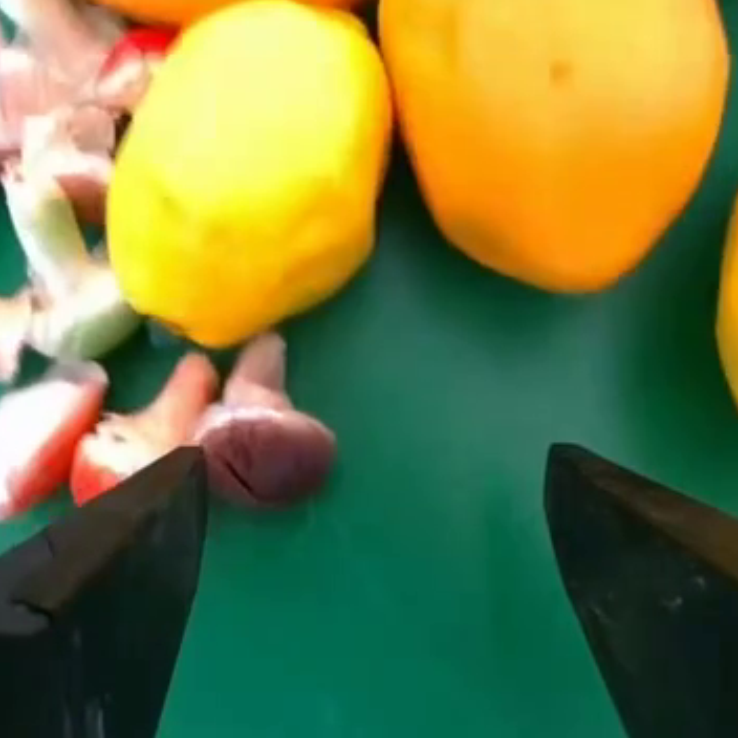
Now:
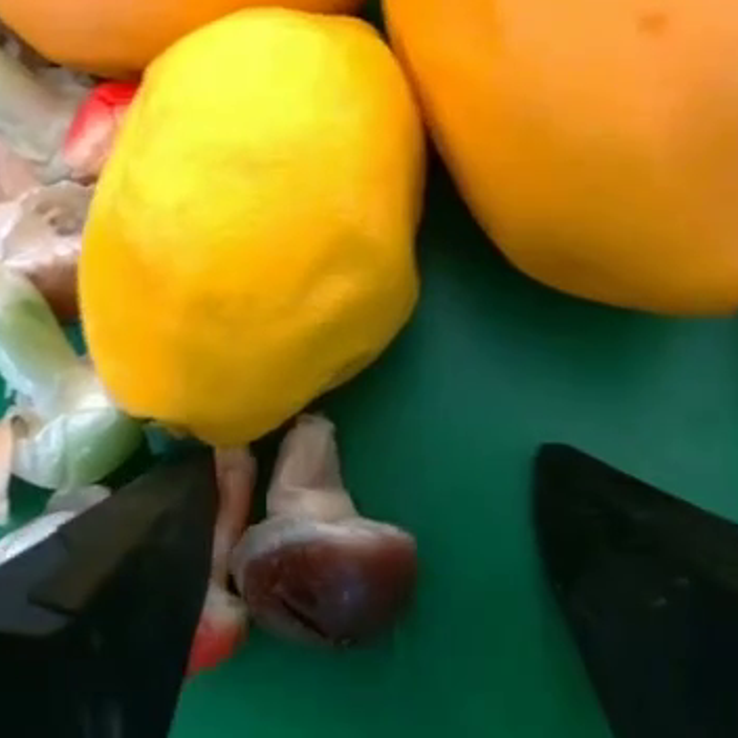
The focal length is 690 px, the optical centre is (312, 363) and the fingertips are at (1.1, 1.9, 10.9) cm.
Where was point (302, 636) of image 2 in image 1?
[234, 490]
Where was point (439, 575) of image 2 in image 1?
[353, 465]
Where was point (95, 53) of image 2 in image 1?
[133, 1]
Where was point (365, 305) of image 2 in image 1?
[334, 249]
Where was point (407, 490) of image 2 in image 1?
[339, 400]
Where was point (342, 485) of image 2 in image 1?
[285, 389]
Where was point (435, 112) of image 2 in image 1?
[403, 105]
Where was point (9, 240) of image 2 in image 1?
[39, 148]
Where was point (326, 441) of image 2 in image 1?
[278, 355]
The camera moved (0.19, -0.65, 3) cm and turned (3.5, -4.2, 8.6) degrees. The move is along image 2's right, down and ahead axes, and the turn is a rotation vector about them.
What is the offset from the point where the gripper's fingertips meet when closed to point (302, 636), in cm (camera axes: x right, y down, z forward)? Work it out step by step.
Same point in image 1: (234, 490)
Lens distortion: small
Without the rotation = (234, 490) rotated by (-3.5, 4.2, -8.6) degrees = (307, 540)
Disparity in y = 540 − 636 = -96 px
Pixels from centre = 540 − 363 = 177 px
Depth = (focal length × move down − pixels from centre × move ahead) ÷ disparity = (690 × (-0.65) − 177 × 3) ÷ (-96) = (-448.5 − 531) ÷ (-96) = -979.5 ÷ (-96) = 10.2 cm
Right of the camera = (x − centre x) × depth ÷ focal length = (302 − 312) × 10.2 ÷ 690 = -0.1 cm
Down from the camera = (y − centre y) × depth ÷ focal length = (636 − 363) × 10.2 ÷ 690 = 4.0 cm
Offset = (right, down, depth) − fingertips = (-0.1, 4.0, 10.2) − (1.1, 1.9, 10.9) = (-1.2, 2.1, -0.7) cm
If I closed now, would that point be between the fingertips? no
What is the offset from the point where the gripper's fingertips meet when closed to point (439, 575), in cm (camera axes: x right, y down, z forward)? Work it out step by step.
Same point in image 1: (353, 465)
Lens distortion: small
Without the rotation = (353, 465) rotated by (-3.5, 4.2, -8.6) degrees = (423, 498)
Disparity in y = 498 − 575 = -77 px
Pixels from centre = 498 − 363 = 135 px
Depth = (focal length × move down − pixels from centre × move ahead) ÷ disparity = (690 × (-0.65) − 135 × 3) ÷ (-77) = (-448.5 − 405) ÷ (-77) = -853.5 ÷ (-77) = 11.1 cm
Right of the camera = (x − centre x) × depth ÷ focal length = (439 − 312) × 11.1 ÷ 690 = 2.0 cm
Down from the camera = (y − centre y) × depth ÷ focal length = (575 − 363) × 11.1 ÷ 690 = 3.4 cm
Offset = (right, down, depth) − fingertips = (2.0, 3.4, 11.1) − (1.1, 1.9, 10.9) = (0.9, 1.5, 0.2) cm
If I closed now, would that point be between the fingertips? maybe
